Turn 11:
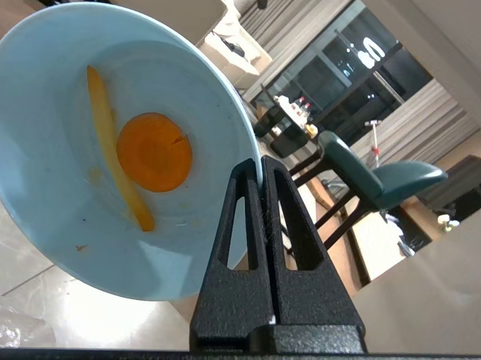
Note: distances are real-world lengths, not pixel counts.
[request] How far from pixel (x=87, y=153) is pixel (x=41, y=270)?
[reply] About 589 mm
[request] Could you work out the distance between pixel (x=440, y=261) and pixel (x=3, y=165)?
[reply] About 656 mm
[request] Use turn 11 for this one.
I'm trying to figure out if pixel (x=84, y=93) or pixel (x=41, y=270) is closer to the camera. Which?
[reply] Pixel (x=84, y=93)
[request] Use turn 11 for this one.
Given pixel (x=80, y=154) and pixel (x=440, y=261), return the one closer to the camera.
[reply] Pixel (x=80, y=154)
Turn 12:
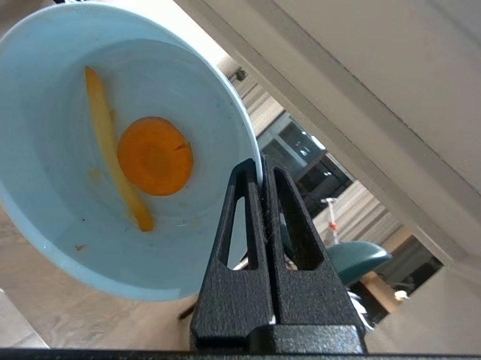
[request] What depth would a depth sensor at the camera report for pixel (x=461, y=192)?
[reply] About 381 mm
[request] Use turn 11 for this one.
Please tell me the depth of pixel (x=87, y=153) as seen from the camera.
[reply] About 181 mm
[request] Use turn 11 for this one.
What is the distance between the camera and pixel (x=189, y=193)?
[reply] About 191 mm
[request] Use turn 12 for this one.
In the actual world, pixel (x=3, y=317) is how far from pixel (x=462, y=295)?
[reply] About 1020 mm
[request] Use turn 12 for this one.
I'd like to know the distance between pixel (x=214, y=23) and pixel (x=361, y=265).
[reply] About 1172 mm
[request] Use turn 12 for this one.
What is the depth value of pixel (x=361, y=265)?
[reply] About 1384 mm
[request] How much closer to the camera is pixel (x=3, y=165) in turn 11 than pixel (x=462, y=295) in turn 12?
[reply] 399 mm
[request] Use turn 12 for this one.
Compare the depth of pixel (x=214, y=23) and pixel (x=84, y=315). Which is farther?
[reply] Pixel (x=84, y=315)
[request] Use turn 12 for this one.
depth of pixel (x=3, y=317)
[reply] About 798 mm
